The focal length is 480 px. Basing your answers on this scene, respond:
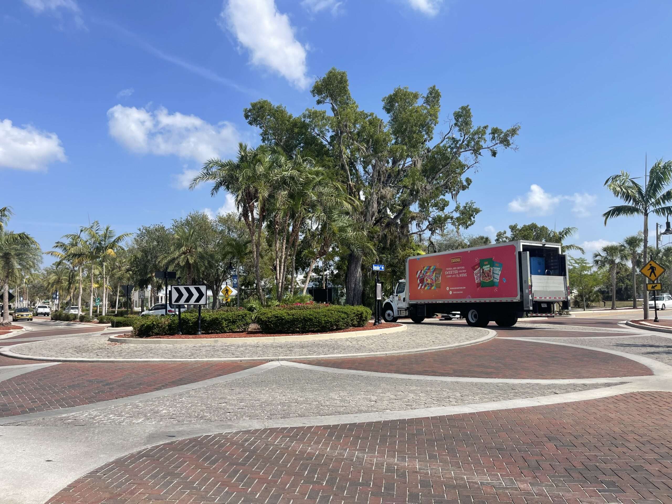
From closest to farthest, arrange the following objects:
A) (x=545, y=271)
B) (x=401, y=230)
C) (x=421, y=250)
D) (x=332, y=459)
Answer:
(x=332, y=459) < (x=545, y=271) < (x=401, y=230) < (x=421, y=250)

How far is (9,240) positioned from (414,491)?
110 ft

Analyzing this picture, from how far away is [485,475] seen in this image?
173 inches

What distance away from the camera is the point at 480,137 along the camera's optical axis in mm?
33656

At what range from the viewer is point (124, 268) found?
5603 centimetres

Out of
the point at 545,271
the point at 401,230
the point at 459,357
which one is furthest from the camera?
the point at 401,230

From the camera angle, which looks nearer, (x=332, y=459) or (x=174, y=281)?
(x=332, y=459)

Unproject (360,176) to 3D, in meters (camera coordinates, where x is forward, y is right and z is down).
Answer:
(33.69, 1.67, -5.26)

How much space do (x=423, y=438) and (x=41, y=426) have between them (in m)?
4.93

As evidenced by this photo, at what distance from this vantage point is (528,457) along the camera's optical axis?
4855mm

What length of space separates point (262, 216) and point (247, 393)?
13095 mm

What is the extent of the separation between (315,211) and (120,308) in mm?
54627

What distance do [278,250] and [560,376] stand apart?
14847 mm

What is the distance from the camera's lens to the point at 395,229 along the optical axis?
114 feet

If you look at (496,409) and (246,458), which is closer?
(246,458)

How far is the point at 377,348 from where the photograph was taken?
14.1 meters

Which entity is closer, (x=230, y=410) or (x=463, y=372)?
(x=230, y=410)

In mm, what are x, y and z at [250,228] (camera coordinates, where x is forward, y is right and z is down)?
(21156, -3739, -1016)

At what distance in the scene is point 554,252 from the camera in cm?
2219

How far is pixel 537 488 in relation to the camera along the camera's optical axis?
4098 mm

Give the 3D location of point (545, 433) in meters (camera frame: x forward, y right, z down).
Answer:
(5.68, 2.46, 2.13)

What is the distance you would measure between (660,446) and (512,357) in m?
7.32

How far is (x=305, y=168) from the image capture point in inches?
851
